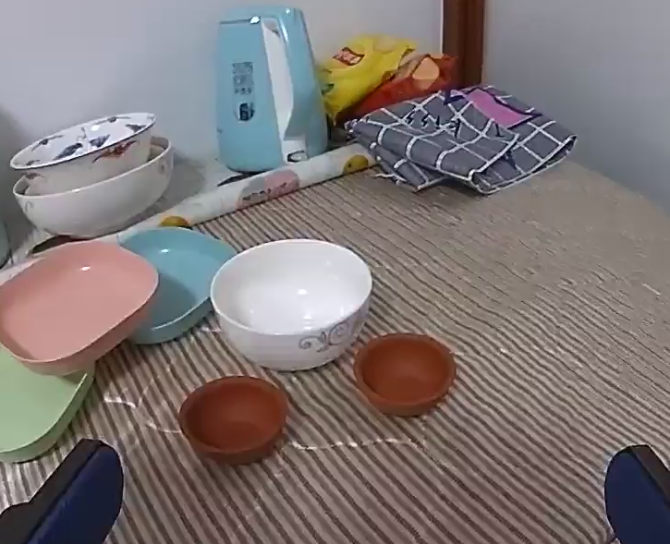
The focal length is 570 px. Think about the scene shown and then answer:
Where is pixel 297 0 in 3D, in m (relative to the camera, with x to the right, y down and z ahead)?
(-0.060, -0.403, 0.776)

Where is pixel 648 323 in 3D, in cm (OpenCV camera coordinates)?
(28.5, 4.6, 46.2)

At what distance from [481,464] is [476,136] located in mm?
493

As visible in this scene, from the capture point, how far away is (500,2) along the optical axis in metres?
0.89

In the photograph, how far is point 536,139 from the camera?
734 mm

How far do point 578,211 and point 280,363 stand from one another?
41.8 cm

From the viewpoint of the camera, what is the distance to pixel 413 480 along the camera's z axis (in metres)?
0.35

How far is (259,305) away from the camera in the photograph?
1.512 ft

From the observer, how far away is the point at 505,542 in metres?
0.30

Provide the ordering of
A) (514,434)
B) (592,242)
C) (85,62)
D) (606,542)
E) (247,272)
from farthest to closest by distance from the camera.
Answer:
1. (85,62)
2. (592,242)
3. (247,272)
4. (514,434)
5. (606,542)

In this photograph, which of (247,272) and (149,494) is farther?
(247,272)

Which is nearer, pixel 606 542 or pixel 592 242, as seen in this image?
pixel 606 542

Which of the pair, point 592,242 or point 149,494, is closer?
point 149,494

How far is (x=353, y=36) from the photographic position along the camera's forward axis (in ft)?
2.83

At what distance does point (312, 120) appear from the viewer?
696 millimetres

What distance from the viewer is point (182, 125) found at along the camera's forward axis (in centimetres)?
76.3

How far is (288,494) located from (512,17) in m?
0.86

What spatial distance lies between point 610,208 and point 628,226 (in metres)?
0.04

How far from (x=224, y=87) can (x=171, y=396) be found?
421 mm

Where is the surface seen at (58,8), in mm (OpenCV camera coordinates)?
(-344, -324, 589)

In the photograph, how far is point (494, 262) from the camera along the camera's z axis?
547 millimetres

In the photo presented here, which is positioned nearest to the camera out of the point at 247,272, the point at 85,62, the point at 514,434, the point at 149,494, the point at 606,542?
the point at 606,542

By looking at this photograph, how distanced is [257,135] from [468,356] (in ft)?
1.31
